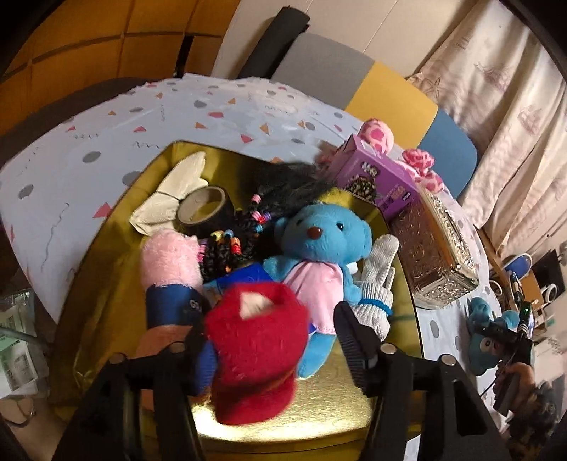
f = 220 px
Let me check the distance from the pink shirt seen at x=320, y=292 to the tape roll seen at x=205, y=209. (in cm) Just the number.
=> 11.3
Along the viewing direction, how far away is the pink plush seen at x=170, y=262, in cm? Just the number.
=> 12.6
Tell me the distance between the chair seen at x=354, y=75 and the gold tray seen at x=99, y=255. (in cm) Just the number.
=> 106.2
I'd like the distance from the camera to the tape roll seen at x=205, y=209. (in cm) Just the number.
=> 16.9
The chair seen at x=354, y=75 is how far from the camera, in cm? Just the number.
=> 69.6
